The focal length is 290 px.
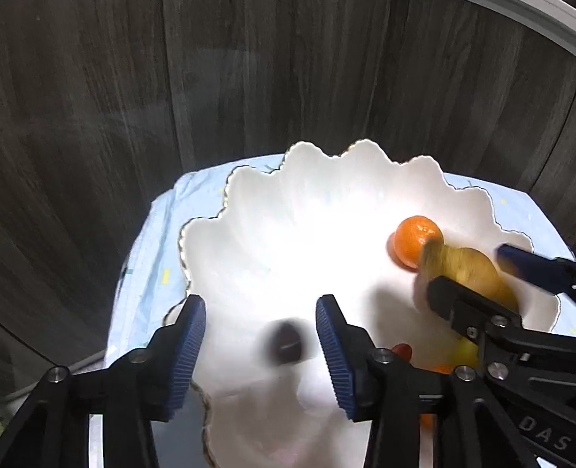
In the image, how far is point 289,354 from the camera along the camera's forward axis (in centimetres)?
17.9

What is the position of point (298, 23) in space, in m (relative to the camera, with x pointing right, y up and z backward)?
(0.022, 0.302, -0.335)

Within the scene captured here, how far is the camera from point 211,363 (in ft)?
0.424

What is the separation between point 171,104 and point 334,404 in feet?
1.136

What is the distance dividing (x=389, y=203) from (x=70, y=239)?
39.2cm

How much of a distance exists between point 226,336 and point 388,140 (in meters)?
0.576

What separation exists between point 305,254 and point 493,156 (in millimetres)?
439

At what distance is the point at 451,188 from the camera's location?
237 millimetres

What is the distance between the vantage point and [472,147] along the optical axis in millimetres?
443

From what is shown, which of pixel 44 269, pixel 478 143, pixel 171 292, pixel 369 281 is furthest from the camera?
pixel 478 143

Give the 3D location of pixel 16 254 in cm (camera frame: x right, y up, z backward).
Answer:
(-35.5, -3.0, -25.3)

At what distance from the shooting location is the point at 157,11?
0.700 feet

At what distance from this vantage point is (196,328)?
0.103m

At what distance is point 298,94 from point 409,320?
0.377 metres

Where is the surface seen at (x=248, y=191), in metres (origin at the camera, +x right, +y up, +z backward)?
(-0.027, 0.030, -0.199)

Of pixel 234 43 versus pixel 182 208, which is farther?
pixel 234 43

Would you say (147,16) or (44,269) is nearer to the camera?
(147,16)

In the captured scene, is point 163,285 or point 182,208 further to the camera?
point 182,208

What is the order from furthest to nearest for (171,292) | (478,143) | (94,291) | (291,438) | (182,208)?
1. (478,143)
2. (94,291)
3. (182,208)
4. (171,292)
5. (291,438)

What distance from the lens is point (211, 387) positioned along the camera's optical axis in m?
0.118

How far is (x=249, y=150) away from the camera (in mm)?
441

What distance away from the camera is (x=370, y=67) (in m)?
0.500

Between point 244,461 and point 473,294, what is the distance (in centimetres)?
12.2
